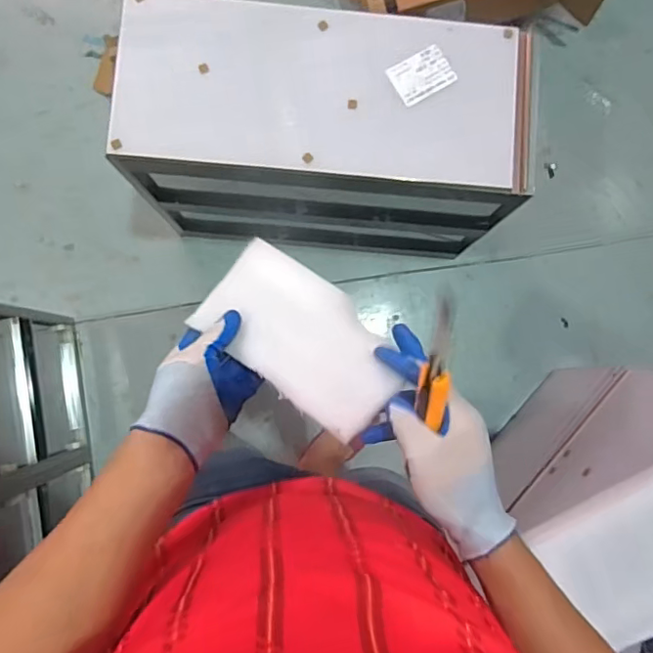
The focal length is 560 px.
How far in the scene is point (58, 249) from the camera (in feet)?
4.893

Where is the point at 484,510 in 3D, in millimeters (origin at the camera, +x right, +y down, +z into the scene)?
(128, 148, 452)

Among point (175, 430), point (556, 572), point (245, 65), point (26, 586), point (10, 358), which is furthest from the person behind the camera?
point (10, 358)

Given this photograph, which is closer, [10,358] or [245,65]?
[245,65]

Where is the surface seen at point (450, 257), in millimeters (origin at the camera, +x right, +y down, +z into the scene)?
(331, -184, 1490)

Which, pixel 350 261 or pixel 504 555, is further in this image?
pixel 350 261

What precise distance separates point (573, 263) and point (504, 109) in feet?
2.354

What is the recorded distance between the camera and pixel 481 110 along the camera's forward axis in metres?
0.959

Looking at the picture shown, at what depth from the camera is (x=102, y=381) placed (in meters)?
1.489

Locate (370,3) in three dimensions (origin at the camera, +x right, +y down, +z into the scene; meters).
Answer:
(0.106, -0.782, 1.347)

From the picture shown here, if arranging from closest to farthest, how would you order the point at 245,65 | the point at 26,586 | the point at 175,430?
1. the point at 26,586
2. the point at 175,430
3. the point at 245,65

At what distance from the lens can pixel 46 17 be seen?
4.894ft

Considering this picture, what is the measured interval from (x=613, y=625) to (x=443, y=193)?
70.8 cm

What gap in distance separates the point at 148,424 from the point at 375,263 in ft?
3.502

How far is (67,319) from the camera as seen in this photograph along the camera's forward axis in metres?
1.452

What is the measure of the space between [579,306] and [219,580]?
4.556 feet

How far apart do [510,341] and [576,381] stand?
0.696 ft

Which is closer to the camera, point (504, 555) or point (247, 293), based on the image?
point (504, 555)

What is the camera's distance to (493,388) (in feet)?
4.900

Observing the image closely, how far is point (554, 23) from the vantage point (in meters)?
1.557

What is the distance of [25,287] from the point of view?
1.482m

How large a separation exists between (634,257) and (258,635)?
5.076 ft

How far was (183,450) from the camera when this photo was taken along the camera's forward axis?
0.496m
